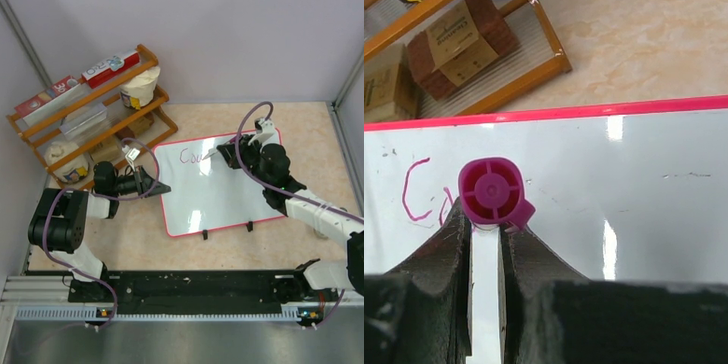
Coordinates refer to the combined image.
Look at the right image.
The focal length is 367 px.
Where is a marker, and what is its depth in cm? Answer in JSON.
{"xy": [488, 192], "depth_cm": 10.4}
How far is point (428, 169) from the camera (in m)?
0.248
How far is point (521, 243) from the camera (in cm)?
9.8
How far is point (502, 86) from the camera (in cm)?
49.7
